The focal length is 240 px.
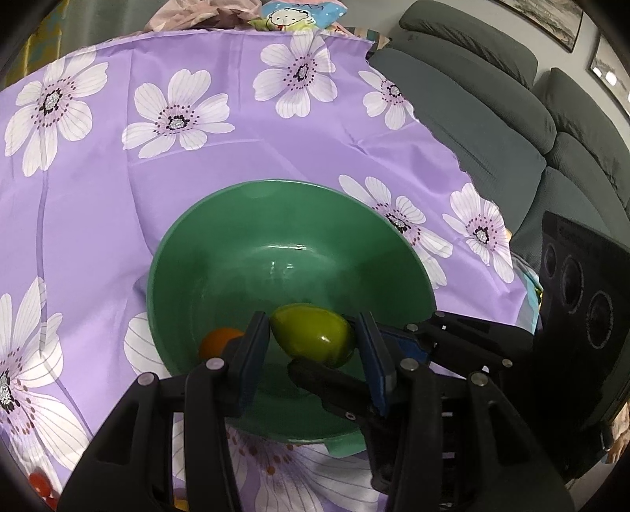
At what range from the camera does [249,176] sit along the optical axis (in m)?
0.32

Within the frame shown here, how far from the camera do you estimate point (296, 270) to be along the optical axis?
240mm

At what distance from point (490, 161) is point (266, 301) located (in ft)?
2.09

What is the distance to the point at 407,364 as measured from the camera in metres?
0.07

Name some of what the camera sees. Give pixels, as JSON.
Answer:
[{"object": "cartoon-printed packet", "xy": [301, 13]}]

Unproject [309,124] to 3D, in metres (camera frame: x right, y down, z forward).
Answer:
(-0.015, -0.324, 0.523)

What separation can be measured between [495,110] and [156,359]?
3.096 feet

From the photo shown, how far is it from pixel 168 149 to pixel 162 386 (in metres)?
0.38

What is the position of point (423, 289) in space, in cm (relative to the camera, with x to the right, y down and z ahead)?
(8.5, 2.5, 17.7)

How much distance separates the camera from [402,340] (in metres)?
0.12

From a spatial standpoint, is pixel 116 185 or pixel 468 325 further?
pixel 116 185

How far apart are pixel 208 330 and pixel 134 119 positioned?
16.77 inches

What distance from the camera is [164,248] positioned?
0.14 m

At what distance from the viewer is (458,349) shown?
10.7 centimetres

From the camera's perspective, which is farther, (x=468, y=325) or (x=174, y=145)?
(x=174, y=145)

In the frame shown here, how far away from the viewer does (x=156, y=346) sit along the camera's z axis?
0.328ft

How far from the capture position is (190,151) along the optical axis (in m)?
0.32

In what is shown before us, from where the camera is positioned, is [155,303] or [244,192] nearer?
[155,303]
